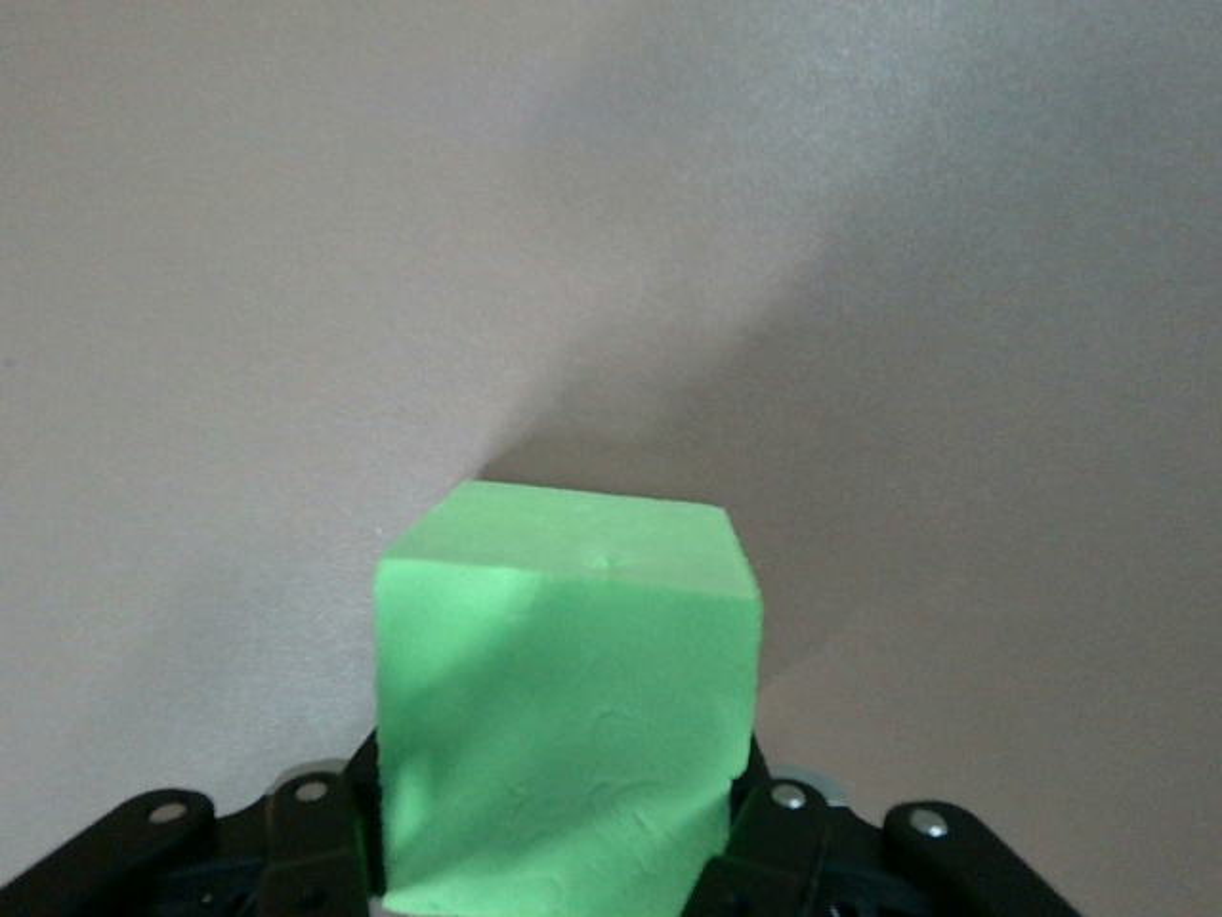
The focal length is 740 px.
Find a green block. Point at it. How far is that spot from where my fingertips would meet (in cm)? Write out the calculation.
Where the fingertips would meet: at (570, 746), depth ~ 16.4 cm
Green block: at (569, 635), depth ~ 11.4 cm
Ahead = object depth - fingertip depth = 11.4 - 16.4 = -5.0 cm
Right of the fingertips ~ 0.3 cm
Down from the fingertips ~ -3.6 cm
Distance = sqrt(ahead**2 + right**2 + down**2) = sqrt((-5.0)**2 + 0.3**2 + (-3.6)**2) = 6.2 cm
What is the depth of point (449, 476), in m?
0.175
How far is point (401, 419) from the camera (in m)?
0.173
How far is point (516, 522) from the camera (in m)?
0.140
